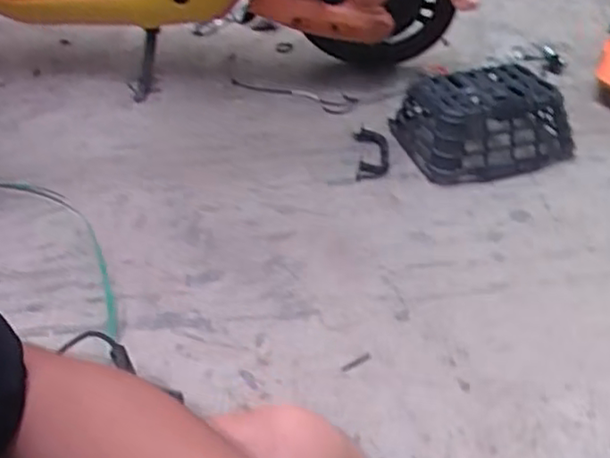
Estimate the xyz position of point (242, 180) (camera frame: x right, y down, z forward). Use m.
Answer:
(-0.116, -0.090, 1.227)

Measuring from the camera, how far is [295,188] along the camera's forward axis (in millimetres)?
1216

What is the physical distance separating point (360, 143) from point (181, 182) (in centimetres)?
35.1

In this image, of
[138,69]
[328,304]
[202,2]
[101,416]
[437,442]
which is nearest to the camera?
[101,416]

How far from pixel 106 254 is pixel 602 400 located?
77.7cm

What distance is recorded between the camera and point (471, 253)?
3.571 feet

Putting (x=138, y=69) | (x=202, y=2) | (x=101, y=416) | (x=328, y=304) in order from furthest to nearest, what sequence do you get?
1. (x=138, y=69)
2. (x=202, y=2)
3. (x=328, y=304)
4. (x=101, y=416)

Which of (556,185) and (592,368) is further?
(556,185)

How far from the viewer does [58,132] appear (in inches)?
54.36

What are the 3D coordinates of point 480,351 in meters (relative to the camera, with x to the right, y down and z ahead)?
(0.255, 0.177, 0.964)

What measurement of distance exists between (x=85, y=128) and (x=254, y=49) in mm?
449

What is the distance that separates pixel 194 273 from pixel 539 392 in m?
0.551

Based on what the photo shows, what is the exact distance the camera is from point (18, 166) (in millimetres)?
1293

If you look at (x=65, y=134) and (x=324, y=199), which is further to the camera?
(x=65, y=134)

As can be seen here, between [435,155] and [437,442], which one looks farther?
[435,155]

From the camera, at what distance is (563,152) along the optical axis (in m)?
1.255

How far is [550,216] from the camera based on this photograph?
3.735 ft

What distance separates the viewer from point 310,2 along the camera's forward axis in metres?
1.258

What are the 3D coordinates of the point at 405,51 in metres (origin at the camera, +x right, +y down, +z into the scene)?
(0.225, -0.395, 1.478)

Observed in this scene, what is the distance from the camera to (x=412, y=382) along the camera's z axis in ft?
3.032

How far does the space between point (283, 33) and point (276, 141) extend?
0.355 meters

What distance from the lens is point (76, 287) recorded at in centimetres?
107.8

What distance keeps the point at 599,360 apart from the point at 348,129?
641 millimetres
